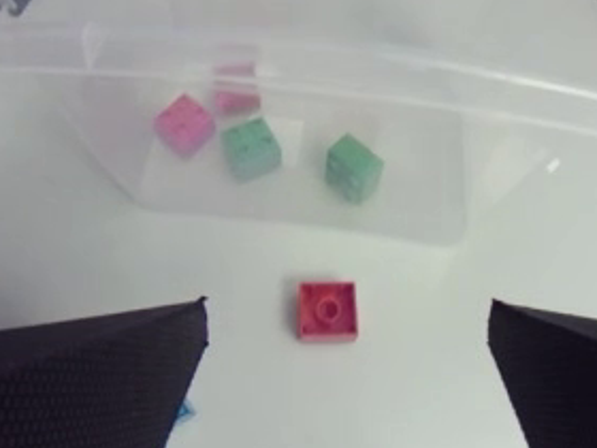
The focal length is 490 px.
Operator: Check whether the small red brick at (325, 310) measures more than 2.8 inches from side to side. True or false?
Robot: false
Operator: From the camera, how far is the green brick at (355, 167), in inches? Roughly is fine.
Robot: 9 inches
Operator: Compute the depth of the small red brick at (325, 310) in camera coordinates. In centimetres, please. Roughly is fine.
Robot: 27 centimetres
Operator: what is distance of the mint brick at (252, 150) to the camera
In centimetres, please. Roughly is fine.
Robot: 23 centimetres
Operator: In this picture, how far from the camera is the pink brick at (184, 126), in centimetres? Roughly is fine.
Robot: 21 centimetres
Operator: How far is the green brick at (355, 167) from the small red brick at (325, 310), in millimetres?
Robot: 89 millimetres
